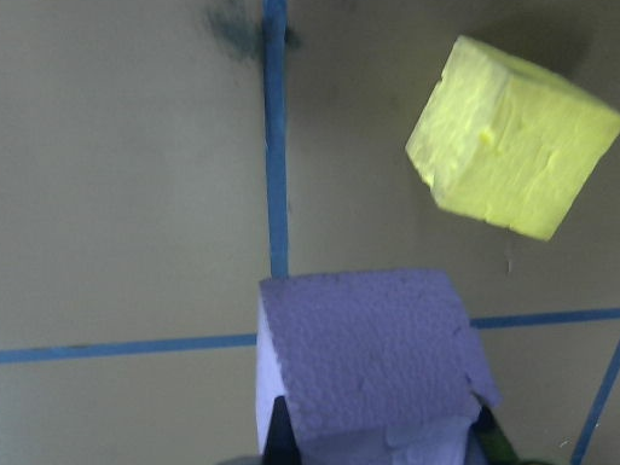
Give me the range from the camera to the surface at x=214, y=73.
25.5 cm
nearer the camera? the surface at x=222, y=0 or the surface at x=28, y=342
the surface at x=222, y=0
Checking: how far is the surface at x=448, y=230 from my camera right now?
31.6 cm
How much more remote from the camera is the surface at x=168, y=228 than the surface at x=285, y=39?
4.9 cm
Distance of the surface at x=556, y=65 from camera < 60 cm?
yes
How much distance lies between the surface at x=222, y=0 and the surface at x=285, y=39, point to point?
3.1 cm
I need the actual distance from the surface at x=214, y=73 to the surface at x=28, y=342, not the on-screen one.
19.6 cm
